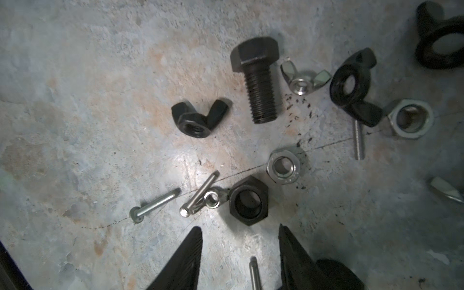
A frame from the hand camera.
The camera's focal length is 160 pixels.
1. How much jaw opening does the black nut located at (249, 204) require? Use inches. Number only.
0.9
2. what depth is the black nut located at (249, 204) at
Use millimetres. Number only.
108
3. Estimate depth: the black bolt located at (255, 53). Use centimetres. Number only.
8.5
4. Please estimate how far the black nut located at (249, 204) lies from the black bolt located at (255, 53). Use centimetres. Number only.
8.4
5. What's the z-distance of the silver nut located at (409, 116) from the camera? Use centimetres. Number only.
8.8
